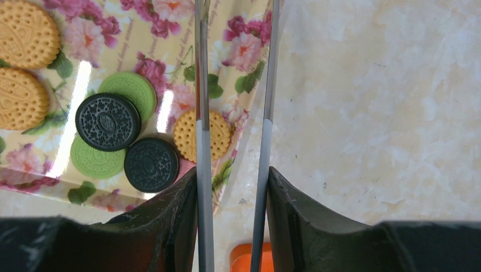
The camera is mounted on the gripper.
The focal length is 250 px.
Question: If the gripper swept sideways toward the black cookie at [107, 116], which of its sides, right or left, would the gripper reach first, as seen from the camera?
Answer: right

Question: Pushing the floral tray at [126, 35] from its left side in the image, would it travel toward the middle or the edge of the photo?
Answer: the middle

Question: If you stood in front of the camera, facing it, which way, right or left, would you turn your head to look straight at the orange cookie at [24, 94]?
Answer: right

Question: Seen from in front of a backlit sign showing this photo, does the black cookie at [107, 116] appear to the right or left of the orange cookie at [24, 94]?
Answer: right

